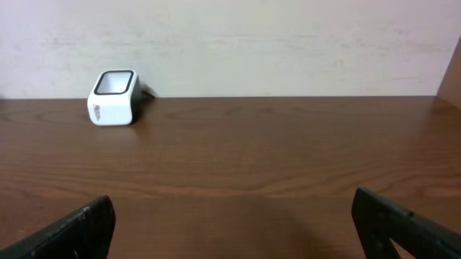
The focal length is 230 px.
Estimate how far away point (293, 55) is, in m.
0.534
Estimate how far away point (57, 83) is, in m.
0.594
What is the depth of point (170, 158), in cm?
38.9
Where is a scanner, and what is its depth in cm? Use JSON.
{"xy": [112, 97], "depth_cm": 45.8}
